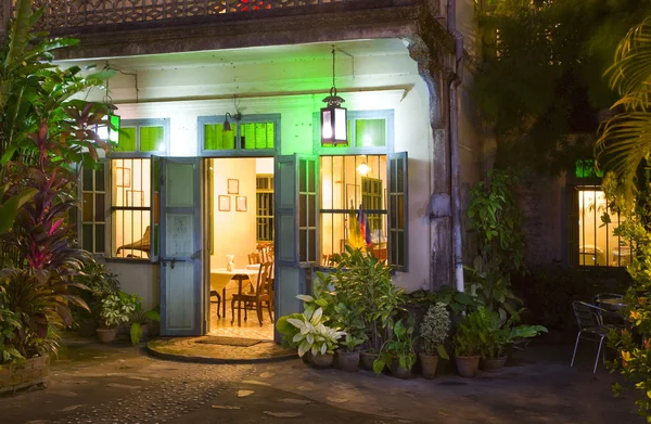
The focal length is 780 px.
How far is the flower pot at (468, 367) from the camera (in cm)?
921.9
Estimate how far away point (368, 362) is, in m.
9.359
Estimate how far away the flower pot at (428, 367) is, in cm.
910.9
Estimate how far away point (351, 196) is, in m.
10.711
